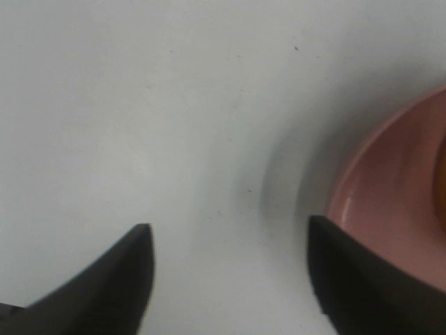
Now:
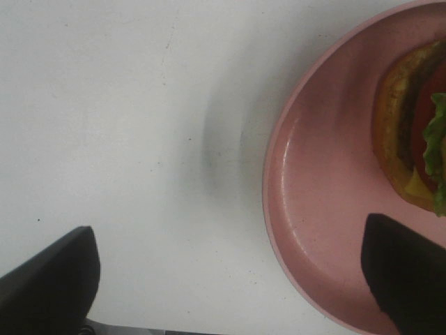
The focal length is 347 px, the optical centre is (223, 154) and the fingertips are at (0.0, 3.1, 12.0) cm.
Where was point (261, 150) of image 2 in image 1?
[319, 205]
